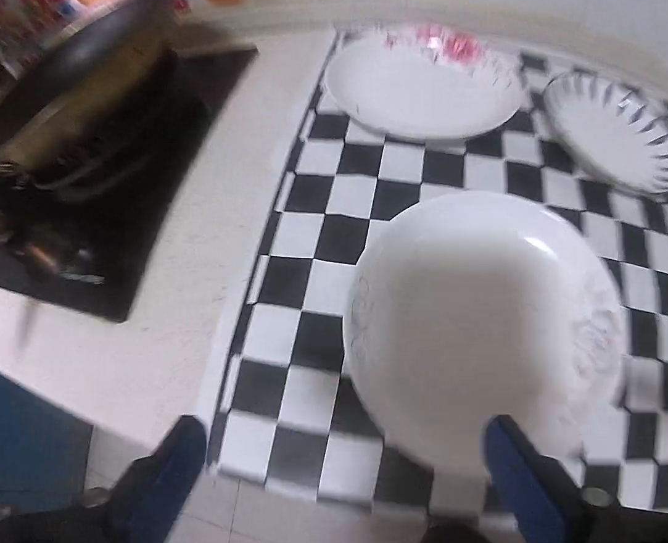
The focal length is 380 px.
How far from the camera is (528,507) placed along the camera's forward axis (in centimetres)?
6.7

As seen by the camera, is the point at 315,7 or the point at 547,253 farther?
the point at 315,7

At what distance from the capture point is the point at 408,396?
236 mm

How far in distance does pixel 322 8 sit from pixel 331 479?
21.54 inches

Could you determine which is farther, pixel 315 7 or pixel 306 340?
pixel 315 7

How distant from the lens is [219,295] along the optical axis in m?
0.290

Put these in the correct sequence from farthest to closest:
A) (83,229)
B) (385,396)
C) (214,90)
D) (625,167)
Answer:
(214,90) > (83,229) > (625,167) > (385,396)

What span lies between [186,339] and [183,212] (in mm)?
124

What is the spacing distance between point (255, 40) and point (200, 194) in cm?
28.4

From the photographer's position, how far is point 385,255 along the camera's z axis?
0.262 meters

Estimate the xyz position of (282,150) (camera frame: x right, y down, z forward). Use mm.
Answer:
(-49, -117, 348)

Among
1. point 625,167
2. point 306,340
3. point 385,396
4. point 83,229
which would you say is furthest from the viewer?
point 83,229

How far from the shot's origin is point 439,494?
0.672 feet

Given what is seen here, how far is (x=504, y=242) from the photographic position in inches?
10.86

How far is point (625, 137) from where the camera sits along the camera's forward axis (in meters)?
0.314

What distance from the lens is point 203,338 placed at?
27.7 cm

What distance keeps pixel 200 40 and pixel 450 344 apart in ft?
1.857

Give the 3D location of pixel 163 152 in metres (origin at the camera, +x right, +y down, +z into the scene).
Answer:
(-0.187, -0.135, 0.375)

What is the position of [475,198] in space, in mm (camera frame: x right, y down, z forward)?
(108, -58, 274)

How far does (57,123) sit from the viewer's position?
247 mm

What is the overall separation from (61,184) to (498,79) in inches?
19.14

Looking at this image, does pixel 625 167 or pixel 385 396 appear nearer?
pixel 385 396

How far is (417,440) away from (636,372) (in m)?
0.183
